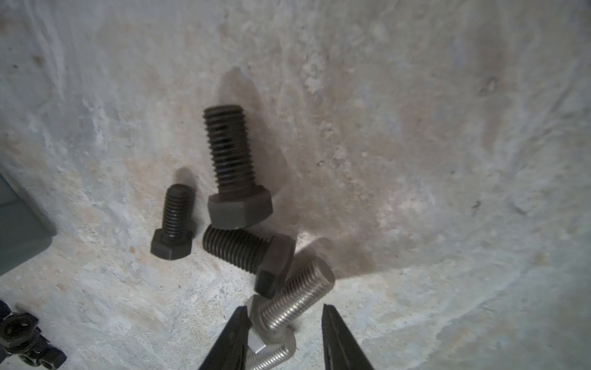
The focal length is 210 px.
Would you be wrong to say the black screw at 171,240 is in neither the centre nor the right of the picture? No
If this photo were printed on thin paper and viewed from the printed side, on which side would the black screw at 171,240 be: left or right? Left
